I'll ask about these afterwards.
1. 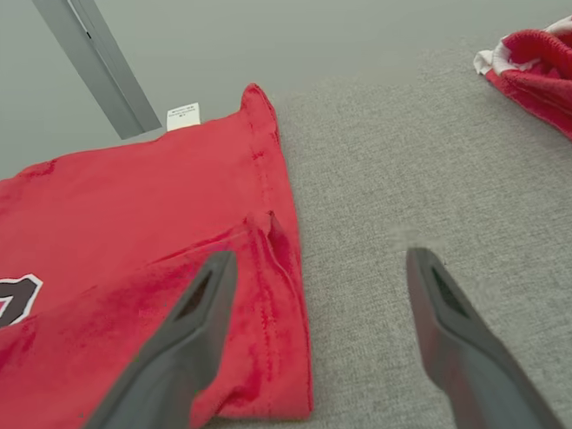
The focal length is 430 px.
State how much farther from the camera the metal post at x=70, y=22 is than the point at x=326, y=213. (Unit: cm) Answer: ~38.6 cm
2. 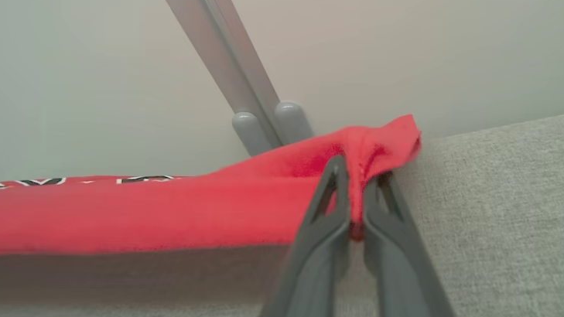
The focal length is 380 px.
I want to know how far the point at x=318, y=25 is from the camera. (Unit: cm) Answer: ~42.9 cm
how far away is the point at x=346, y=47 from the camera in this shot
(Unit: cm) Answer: ~44.1 cm
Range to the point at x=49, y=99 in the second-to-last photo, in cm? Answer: ~66.1 cm
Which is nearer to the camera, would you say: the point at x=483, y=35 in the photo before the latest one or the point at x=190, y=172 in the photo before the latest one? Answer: The point at x=190, y=172 in the photo before the latest one
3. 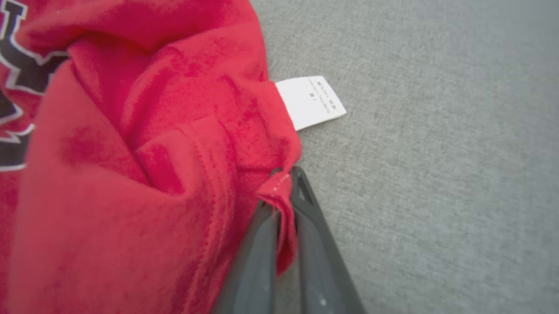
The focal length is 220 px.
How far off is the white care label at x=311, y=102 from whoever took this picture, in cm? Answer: ~11.5 cm
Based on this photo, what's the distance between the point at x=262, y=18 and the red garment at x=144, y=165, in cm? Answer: ~12.5 cm
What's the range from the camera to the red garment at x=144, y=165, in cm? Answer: ~9.7 cm
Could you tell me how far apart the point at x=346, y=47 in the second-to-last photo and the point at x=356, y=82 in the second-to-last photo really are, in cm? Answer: ~5.0 cm
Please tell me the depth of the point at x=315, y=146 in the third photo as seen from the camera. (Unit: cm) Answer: ~10.7 cm
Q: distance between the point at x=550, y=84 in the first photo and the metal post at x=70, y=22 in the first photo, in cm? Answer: ~61.5 cm
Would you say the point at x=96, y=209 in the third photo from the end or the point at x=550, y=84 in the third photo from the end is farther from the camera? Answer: The point at x=96, y=209 in the third photo from the end
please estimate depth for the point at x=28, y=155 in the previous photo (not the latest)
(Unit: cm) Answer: ~67.2 cm
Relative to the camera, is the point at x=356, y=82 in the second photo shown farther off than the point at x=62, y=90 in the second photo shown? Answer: No
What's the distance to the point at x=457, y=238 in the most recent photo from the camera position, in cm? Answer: ~8.9 cm
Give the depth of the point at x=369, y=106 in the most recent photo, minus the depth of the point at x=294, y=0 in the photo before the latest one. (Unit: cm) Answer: -29.8 cm
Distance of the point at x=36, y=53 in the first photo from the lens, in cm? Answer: ~61.9 cm
